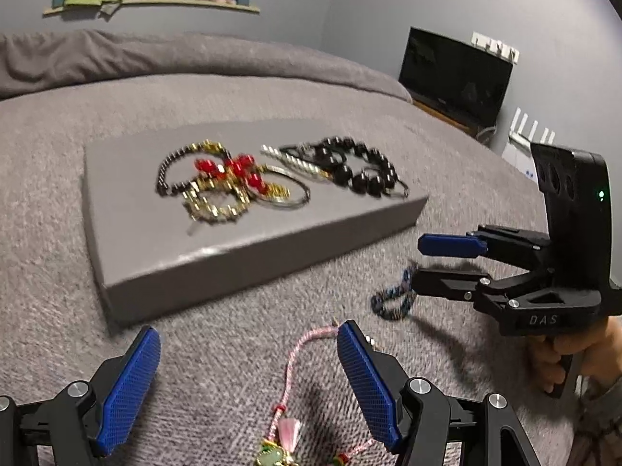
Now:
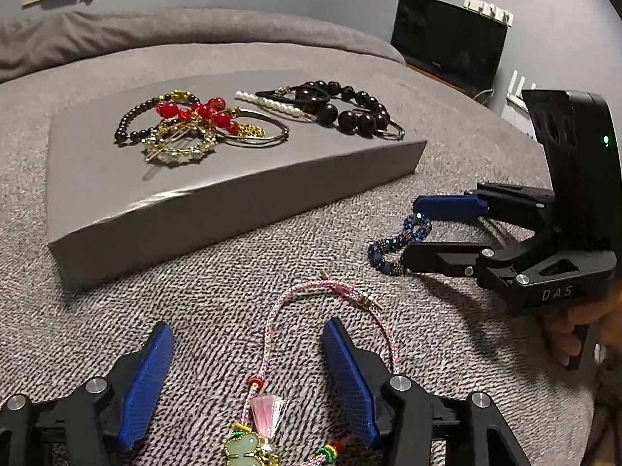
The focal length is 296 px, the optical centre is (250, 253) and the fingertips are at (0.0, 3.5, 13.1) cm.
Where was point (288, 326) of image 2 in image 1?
[304, 363]
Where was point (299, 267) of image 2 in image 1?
[314, 314]
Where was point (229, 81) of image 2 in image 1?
[253, 131]
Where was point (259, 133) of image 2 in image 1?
[285, 194]
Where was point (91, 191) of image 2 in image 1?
[141, 240]
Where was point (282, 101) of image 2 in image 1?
[303, 160]
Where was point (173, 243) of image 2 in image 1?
[210, 289]
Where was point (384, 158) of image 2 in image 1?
[390, 215]
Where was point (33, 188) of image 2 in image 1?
[68, 219]
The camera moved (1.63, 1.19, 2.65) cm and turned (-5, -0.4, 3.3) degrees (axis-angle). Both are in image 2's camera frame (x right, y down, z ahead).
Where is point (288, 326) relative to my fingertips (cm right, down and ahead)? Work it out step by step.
In image 1: (304, 363)
Lens distortion: too large to triangulate
Depth: about 12.0 cm
Right of the camera: about 1.6 cm
Down from the camera: about 3.1 cm
From the fingertips = (right, down, depth) - fingertips = (1.6, 3.1, 12.0) - (0.0, 3.5, 13.1) = (1.6, -0.4, -1.1) cm
If I closed now, would that point be between the fingertips? yes
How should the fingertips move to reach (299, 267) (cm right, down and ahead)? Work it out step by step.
In image 1: (314, 314)
Lens distortion: too large to triangulate
Depth: about 14.5 cm
Right of the camera = (x - centre x) * depth / focal length = (299 - 250) * 14.5 / 296 = 2.4 cm
Down from the camera = (y - centre y) * depth / focal length = (267 - 253) * 14.5 / 296 = 0.7 cm
From the fingertips = (right, down, depth) - fingertips = (2.4, 0.7, 14.5) - (0.0, 3.5, 13.1) = (2.4, -2.8, 1.4) cm
If I closed now, would that point be between the fingertips? no
